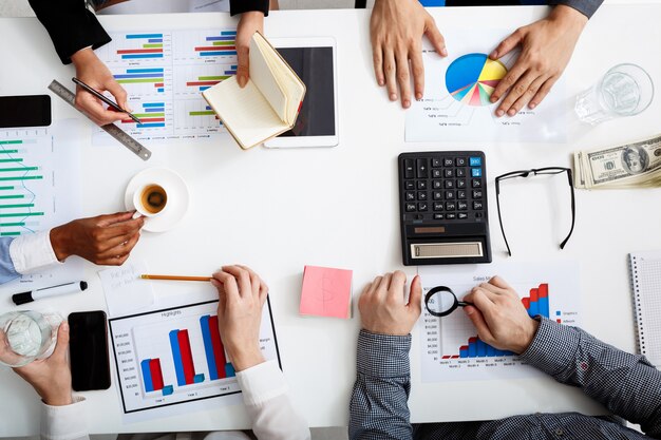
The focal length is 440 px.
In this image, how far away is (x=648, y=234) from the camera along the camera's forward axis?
3.11 ft

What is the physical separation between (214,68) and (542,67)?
69cm

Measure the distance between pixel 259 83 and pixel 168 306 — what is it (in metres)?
0.49

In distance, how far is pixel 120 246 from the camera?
0.89 m

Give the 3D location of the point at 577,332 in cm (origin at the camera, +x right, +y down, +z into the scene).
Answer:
(50, 23, 90)

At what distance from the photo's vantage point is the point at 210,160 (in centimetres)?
93

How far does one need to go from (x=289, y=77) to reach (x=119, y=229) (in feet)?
1.47

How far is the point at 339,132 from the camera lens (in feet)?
3.06

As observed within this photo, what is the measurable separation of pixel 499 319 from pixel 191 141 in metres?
0.73

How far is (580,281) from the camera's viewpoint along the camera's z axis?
942mm

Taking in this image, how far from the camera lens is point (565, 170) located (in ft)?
3.07

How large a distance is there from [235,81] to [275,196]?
0.25 m

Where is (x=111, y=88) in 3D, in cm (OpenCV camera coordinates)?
(-45, -27, 91)

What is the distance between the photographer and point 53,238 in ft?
2.91

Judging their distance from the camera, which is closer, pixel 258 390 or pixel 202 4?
pixel 258 390

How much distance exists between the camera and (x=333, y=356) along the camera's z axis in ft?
3.03

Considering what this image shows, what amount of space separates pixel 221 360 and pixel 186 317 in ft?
0.38

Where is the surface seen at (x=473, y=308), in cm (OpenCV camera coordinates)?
(29, 18, 90)

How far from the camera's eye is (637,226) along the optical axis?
37.3 inches
